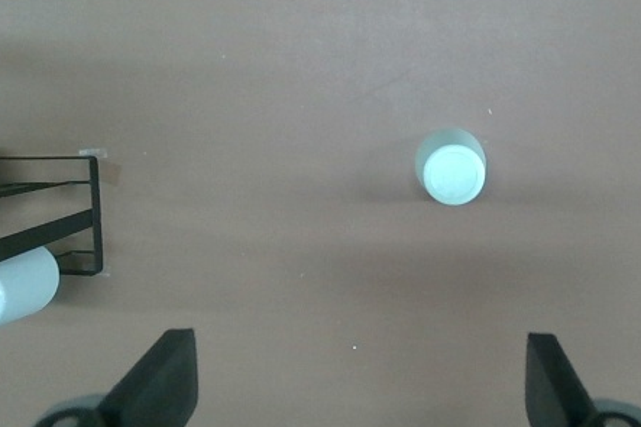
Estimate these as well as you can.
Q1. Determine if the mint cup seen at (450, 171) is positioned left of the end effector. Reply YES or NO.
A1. NO.

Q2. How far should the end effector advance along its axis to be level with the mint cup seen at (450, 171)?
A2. Roughly 34.4 cm.

